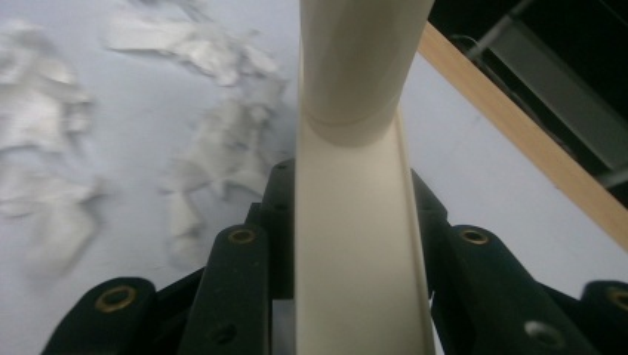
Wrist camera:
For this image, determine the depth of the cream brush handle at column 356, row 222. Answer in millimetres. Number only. 78
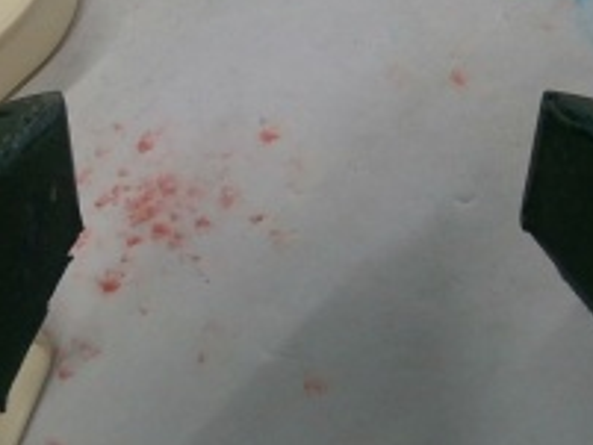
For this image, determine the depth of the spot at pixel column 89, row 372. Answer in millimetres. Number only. 141
